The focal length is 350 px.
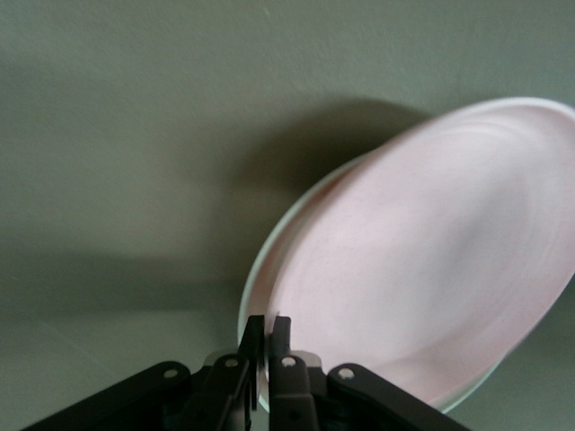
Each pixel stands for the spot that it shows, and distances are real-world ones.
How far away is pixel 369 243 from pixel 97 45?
15.7 centimetres

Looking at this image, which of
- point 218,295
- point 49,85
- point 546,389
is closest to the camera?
point 49,85

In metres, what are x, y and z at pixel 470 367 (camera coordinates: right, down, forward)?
(0.121, 0.099, 0.231)

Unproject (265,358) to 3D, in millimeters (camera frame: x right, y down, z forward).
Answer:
(-10, 59, 146)

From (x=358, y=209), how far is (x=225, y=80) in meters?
0.09

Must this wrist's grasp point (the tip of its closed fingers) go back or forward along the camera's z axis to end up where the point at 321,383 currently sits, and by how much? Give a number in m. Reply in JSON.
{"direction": "back", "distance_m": 0.050}

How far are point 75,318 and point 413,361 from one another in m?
0.20

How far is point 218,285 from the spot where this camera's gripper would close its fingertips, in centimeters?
4.7

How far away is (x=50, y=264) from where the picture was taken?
0.538ft

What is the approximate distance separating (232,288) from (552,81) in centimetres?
22.6

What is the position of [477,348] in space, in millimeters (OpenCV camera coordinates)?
(126, 87, 232)

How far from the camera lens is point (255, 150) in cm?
17.3

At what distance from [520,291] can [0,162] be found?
292mm

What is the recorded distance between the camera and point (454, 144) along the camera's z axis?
0.17 meters

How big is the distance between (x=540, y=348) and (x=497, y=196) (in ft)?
0.61

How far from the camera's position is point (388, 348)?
22.7 centimetres

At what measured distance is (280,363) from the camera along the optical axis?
0.12 metres

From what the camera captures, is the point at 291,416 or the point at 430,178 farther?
the point at 430,178

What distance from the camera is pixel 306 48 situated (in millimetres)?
164

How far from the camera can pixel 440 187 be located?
182mm

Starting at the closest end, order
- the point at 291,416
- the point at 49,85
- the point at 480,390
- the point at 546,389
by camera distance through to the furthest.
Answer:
the point at 291,416, the point at 49,85, the point at 480,390, the point at 546,389

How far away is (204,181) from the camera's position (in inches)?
6.73

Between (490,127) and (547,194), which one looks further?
(547,194)

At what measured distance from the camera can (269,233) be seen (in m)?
0.19

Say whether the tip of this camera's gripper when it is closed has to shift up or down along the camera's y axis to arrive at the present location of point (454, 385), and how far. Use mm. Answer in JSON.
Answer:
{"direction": "down", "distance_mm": 48}

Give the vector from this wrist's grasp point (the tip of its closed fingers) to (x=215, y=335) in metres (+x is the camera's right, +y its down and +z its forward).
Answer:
(-0.033, 0.005, 0.036)

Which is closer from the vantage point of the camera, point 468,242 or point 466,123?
point 466,123
